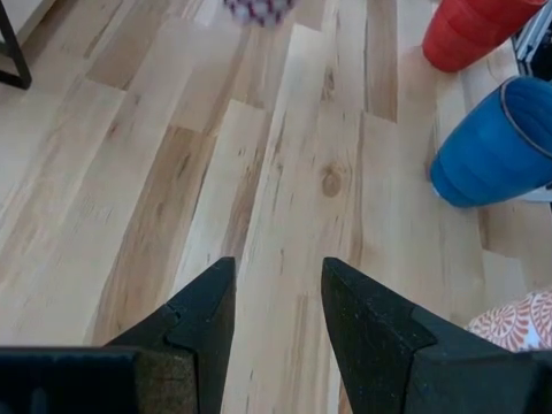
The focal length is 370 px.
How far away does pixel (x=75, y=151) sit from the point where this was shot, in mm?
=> 280 mm.
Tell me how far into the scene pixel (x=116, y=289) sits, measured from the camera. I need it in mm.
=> About 246 mm from the camera.
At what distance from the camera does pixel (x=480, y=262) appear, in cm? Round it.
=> About 35 cm.
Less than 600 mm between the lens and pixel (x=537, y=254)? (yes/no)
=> yes
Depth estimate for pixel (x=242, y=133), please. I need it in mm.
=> Somewhere near 337 mm.
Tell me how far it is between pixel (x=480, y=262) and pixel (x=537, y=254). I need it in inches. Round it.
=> Just about 3 in.
